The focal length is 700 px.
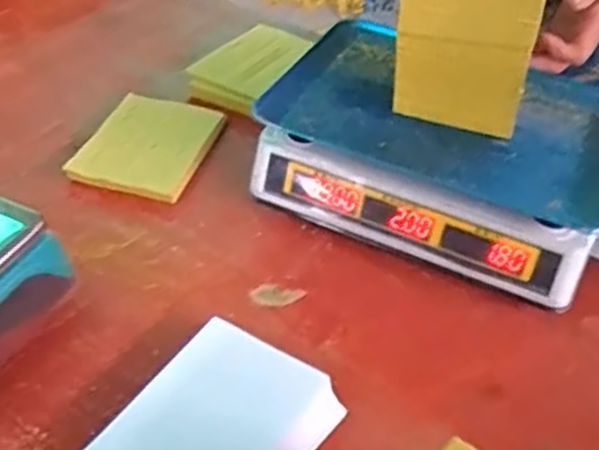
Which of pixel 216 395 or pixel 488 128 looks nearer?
pixel 216 395

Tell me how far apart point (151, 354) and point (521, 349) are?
31.5 cm

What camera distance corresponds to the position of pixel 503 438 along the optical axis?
0.552 meters

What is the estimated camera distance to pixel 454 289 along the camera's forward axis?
0.644 meters

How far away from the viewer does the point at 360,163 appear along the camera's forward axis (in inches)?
24.98

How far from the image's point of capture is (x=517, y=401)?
573 mm

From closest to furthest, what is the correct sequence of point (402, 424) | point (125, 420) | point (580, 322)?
point (125, 420), point (402, 424), point (580, 322)

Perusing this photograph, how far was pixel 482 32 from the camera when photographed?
0.582 m

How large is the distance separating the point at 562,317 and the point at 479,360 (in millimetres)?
93

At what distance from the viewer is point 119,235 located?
66.9 centimetres

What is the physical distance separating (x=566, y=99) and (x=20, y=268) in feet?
1.795

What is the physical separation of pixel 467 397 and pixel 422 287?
0.362ft

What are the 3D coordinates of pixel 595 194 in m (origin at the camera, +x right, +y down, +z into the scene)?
(0.256, -0.026, 0.603)

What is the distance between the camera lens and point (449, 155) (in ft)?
2.097

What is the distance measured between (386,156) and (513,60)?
0.448 ft

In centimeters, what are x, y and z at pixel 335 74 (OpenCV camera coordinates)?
(3.8, -15.8, 72.9)

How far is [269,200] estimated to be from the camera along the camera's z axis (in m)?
0.689

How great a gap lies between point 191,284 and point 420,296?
20.7 cm

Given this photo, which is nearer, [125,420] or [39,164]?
[125,420]

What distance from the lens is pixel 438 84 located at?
25.26 inches

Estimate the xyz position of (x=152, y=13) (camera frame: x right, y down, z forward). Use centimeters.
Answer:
(-22.1, -31.8, 104.7)

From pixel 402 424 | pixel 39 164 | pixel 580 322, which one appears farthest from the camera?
pixel 39 164
